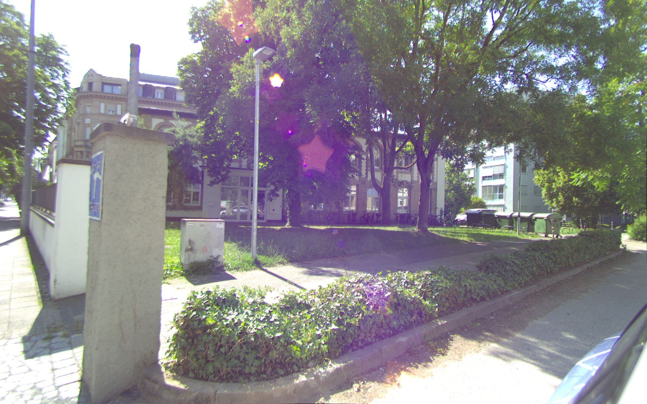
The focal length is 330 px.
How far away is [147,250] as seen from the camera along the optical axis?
26.1 feet

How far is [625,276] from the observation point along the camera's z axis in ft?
26.5

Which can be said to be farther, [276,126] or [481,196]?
[481,196]

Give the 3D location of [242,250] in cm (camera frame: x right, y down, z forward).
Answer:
(-191, 125, 832)

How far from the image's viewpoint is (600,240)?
1053cm

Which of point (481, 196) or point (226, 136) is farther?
point (481, 196)

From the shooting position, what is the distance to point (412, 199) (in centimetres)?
2965

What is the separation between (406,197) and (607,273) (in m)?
21.5

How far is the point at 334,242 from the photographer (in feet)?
33.7

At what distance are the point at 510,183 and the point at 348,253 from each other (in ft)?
166

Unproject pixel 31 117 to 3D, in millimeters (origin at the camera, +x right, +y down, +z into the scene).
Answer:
(-23243, -6275, 27043)

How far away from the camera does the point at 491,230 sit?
801 inches

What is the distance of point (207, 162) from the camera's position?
1841 cm

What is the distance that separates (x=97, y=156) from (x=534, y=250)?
136ft

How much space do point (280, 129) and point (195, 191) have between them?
15498mm

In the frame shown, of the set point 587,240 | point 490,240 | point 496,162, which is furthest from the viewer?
point 496,162

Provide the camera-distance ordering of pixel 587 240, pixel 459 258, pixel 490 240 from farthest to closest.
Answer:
pixel 490 240
pixel 587 240
pixel 459 258

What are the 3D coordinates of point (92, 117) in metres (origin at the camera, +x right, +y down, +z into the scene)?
(-31.98, -10.99, 47.23)

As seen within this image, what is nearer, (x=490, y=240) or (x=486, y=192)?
(x=490, y=240)

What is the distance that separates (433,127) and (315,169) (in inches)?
226

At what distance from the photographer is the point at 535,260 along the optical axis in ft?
22.0

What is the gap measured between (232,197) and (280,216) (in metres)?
4.24

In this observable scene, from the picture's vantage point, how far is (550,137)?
8473 mm
